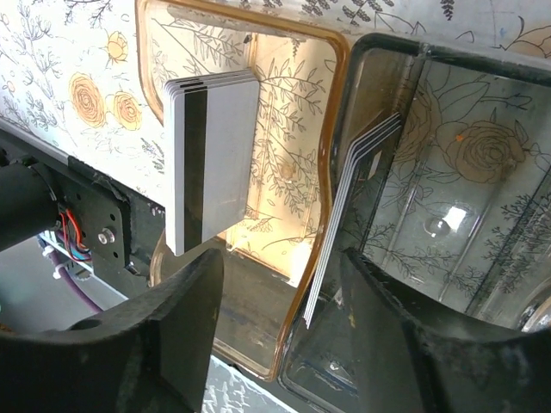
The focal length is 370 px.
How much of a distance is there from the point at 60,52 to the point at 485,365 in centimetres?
30.5

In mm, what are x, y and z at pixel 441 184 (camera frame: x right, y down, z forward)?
(75, -10, 166)

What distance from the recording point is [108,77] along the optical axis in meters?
0.247

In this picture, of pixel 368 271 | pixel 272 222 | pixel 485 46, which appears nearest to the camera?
pixel 368 271

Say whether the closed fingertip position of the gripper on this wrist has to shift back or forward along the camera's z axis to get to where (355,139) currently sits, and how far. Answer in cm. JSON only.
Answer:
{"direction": "back", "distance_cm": 2.6}

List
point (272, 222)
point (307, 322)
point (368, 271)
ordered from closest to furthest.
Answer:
point (368, 271) → point (307, 322) → point (272, 222)

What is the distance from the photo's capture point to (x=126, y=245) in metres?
0.310

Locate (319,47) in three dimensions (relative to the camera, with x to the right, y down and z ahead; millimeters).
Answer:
(20, -72, 168)

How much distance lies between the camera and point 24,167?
12.28 inches

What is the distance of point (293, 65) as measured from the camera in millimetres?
178

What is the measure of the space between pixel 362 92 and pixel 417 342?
75mm

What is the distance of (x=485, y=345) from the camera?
43 millimetres

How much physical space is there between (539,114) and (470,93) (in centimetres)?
2.6

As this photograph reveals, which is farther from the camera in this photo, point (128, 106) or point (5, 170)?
point (5, 170)

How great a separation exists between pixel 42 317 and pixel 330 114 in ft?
1.733

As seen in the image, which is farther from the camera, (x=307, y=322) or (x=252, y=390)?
(x=252, y=390)

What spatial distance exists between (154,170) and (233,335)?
0.127 meters

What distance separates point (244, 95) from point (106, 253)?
0.218 meters

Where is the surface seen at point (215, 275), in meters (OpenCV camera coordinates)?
(-0.022, 0.026, 0.138)

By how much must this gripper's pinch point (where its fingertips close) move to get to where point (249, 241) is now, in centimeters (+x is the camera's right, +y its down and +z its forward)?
(-1.9, 0.3, 9.2)

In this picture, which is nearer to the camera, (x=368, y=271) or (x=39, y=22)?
(x=368, y=271)

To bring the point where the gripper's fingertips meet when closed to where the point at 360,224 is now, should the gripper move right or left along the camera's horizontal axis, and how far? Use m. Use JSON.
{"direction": "right", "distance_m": 0.042}

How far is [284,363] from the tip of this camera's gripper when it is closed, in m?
0.059

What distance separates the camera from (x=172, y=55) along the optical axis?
0.696ft

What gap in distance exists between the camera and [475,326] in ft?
0.235

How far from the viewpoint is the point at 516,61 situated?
0.270 feet

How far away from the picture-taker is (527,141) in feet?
0.466
